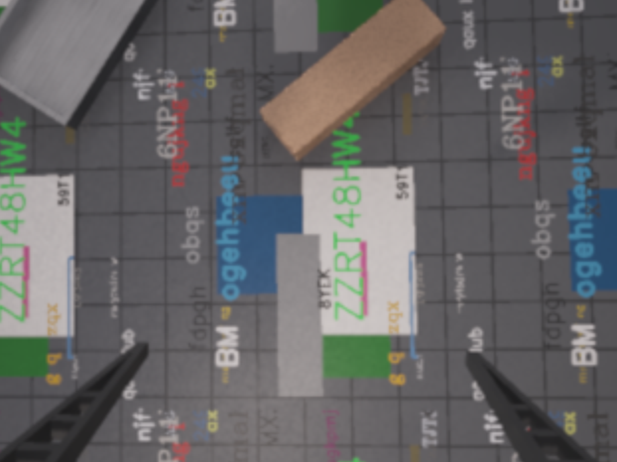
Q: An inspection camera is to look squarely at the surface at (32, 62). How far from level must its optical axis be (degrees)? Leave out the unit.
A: 90
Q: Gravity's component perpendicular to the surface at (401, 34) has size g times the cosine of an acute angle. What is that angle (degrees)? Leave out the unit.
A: 0
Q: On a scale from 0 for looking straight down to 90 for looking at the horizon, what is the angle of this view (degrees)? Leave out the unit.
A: 4
